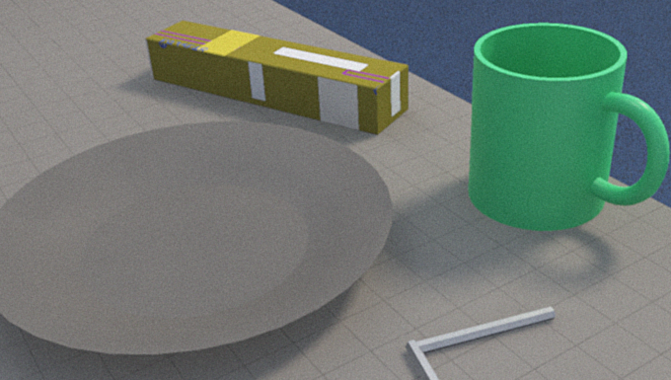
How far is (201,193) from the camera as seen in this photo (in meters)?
0.490

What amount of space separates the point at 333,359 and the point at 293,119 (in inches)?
9.53

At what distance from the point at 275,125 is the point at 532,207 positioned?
0.170 meters

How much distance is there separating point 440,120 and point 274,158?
0.128 meters

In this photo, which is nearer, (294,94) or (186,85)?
(294,94)

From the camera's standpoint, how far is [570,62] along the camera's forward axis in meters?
0.469

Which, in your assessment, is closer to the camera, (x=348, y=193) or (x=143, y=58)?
(x=348, y=193)

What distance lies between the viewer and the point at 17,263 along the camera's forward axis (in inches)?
16.47

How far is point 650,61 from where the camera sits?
2242 mm

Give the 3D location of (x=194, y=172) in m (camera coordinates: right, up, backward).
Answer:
(-0.086, 0.011, -0.504)

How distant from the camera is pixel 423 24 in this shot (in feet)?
8.418

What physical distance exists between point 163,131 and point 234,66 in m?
0.095

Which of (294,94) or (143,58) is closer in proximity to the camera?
(294,94)

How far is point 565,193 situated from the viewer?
435 millimetres

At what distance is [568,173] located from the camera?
428 mm

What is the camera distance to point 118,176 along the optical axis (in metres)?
0.496

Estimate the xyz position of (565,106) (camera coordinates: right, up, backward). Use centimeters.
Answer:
(11.4, 4.1, -40.7)
